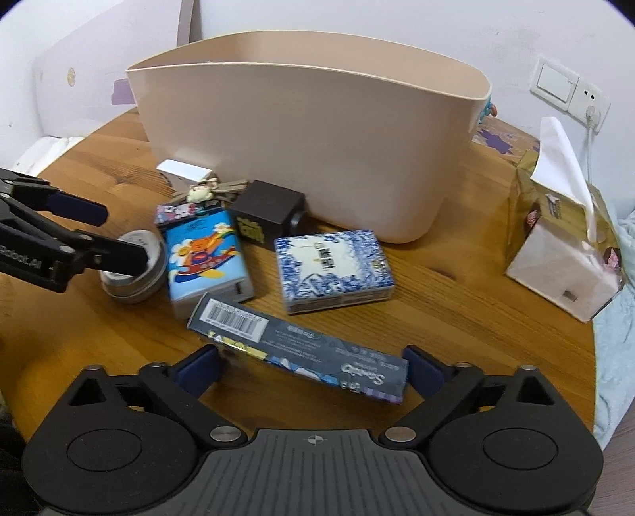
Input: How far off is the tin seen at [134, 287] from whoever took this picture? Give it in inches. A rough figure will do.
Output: The tin seen at [134, 287] sits about 6 in away.
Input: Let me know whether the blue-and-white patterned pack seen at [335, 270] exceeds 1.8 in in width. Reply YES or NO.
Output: YES.
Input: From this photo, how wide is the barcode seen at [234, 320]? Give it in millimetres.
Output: Roughly 13 mm.
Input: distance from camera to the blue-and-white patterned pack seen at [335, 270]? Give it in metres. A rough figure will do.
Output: Roughly 0.17 m from the viewpoint.
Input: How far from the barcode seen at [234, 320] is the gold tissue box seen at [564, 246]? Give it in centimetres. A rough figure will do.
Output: They're about 22 cm apart.
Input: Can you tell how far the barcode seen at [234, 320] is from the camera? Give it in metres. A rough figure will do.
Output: Around 0.15 m.
